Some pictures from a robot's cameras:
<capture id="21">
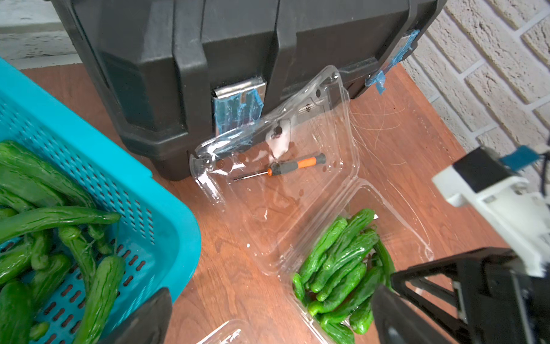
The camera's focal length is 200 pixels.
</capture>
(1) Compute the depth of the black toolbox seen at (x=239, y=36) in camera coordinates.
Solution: About 123mm.
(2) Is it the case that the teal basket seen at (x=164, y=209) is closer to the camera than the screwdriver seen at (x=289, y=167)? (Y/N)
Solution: Y
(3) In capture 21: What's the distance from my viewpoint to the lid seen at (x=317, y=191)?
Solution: The depth is 295mm.
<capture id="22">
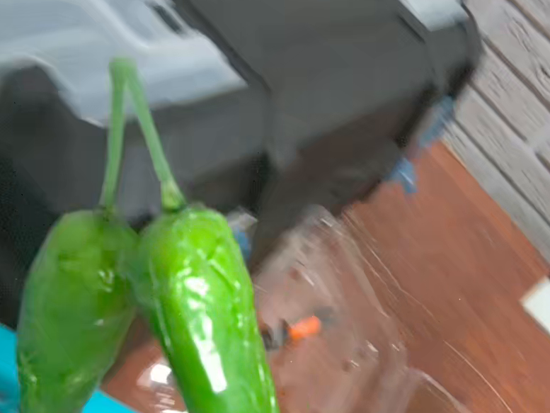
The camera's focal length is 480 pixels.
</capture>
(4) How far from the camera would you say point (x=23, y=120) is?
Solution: Point (x=23, y=120) sits about 172mm away.
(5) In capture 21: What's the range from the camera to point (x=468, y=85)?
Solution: Depth: 439mm.
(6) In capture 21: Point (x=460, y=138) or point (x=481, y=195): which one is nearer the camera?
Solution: Point (x=481, y=195) is closer.
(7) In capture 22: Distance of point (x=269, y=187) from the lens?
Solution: Its depth is about 242mm.
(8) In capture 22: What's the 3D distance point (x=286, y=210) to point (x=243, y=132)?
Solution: Straight line: 79mm.
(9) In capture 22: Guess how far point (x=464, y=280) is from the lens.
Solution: Roughly 499mm.
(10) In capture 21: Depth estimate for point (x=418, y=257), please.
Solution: That's 308mm.
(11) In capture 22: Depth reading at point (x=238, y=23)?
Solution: 251mm from the camera.
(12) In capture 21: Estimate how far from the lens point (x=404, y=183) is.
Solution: 354mm, roughly.
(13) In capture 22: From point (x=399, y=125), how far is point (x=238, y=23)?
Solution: Around 163mm, point to point.
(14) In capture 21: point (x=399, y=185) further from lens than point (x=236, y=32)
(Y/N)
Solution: Y
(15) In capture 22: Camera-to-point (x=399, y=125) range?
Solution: Somewhere near 368mm.
